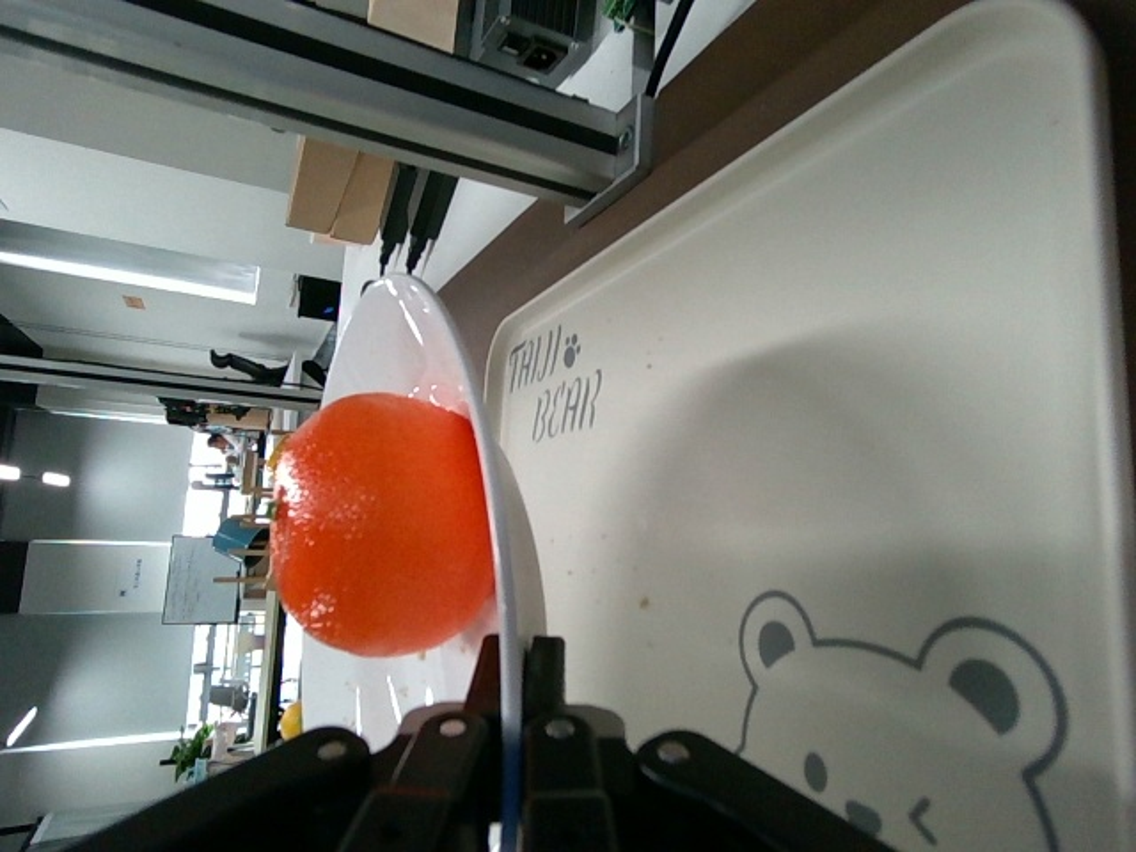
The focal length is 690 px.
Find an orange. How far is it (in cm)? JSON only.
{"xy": [380, 524], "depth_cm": 16.0}
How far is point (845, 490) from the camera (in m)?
0.203
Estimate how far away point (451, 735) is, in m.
0.115
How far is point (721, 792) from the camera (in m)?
0.100
